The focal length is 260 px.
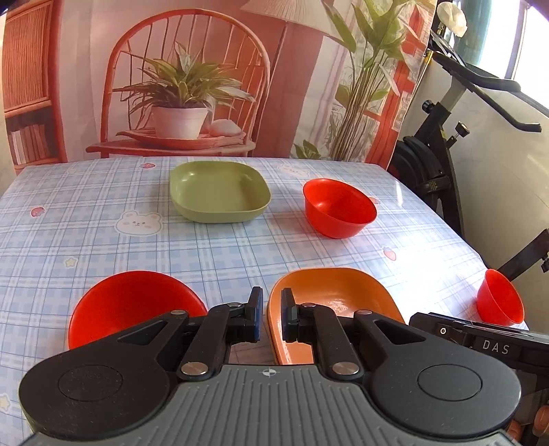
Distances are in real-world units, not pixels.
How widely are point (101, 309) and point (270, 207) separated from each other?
292 mm

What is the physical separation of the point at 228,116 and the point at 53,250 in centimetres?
52.5

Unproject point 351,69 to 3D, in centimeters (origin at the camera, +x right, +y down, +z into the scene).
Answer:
(23.4, -46.9, 60.5)

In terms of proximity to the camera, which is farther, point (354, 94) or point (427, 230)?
point (354, 94)

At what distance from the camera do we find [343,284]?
0.892ft

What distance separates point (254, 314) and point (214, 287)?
18.1 centimetres

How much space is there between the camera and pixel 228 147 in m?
0.674

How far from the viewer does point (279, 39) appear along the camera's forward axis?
50.2 centimetres

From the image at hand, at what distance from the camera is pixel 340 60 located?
0.581 m

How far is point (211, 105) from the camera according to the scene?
0.581 meters

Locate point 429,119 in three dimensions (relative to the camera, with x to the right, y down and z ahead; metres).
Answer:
(0.602, -0.424, 0.767)

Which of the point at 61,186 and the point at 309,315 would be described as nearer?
the point at 309,315

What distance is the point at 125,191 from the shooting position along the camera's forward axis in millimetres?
366

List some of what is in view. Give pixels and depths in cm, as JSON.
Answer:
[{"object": "table", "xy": [102, 240], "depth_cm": 28.3}, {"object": "orange plate", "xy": [338, 294], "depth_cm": 27.4}, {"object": "exercise bike", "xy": [446, 154], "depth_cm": 72.6}, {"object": "printed backdrop", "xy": [188, 85], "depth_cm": 52.3}, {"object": "green plate", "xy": [217, 190], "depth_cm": 41.3}]

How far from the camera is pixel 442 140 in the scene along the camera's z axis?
73.3 centimetres

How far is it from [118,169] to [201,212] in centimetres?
23.6

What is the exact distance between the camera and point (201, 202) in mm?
380

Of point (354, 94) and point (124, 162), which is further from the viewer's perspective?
point (354, 94)
